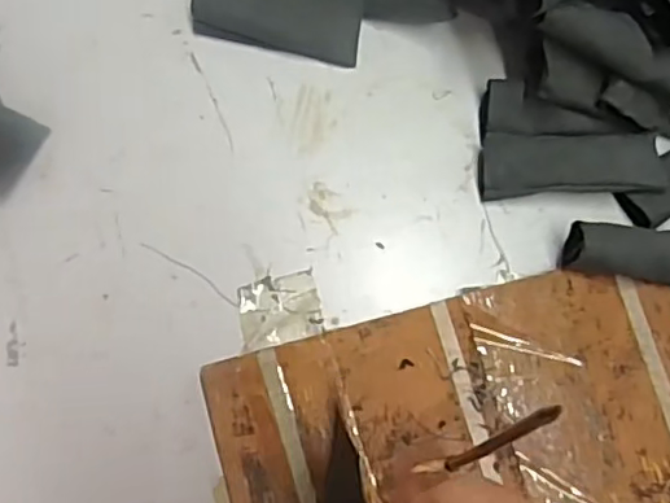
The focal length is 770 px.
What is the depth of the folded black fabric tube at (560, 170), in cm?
45.7
